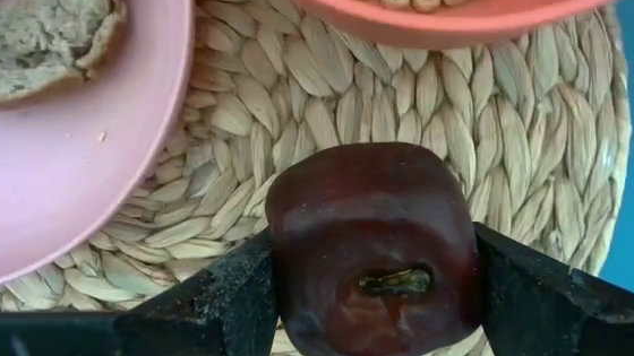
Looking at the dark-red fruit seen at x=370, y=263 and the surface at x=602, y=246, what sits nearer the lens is the dark-red fruit seen at x=370, y=263.
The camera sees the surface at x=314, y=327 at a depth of 8.3 centimetres.
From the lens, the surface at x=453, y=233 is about 8.1 centimetres away.
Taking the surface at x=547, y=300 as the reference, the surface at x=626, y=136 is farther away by 7.8 centimetres.
